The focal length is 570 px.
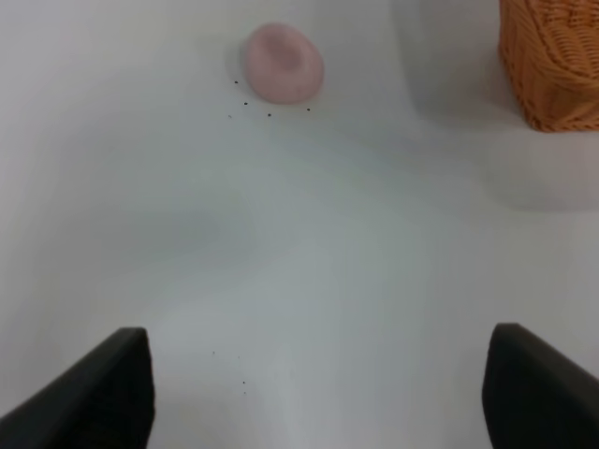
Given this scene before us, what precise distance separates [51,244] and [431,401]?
11.12 inches

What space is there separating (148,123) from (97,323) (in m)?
0.18

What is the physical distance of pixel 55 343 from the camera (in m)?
0.37

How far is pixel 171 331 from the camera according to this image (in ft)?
1.24

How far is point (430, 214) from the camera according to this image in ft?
1.44

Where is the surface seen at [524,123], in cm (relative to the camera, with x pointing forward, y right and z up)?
(49.4, 19.4, 8.4)

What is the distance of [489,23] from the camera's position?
562 mm

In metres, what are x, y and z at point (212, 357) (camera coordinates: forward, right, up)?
(0.370, -0.055, -0.089)

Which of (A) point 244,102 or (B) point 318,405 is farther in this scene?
(A) point 244,102

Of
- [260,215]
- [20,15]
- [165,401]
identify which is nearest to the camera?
[165,401]

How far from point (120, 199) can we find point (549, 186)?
336 millimetres

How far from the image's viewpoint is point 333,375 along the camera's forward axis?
1.205 feet

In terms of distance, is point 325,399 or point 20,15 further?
point 20,15

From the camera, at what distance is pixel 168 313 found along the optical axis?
385mm

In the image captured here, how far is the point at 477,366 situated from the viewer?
37.6 centimetres

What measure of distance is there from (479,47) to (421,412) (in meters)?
0.35

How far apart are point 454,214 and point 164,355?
23.7cm

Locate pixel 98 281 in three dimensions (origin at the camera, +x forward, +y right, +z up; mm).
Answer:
(396, -138, -41)

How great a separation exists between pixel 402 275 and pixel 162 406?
0.18 metres

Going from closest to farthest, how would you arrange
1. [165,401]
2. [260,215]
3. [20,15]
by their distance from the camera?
[165,401]
[260,215]
[20,15]

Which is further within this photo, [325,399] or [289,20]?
[289,20]

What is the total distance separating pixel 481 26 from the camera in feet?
1.83

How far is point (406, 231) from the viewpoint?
1.408 feet
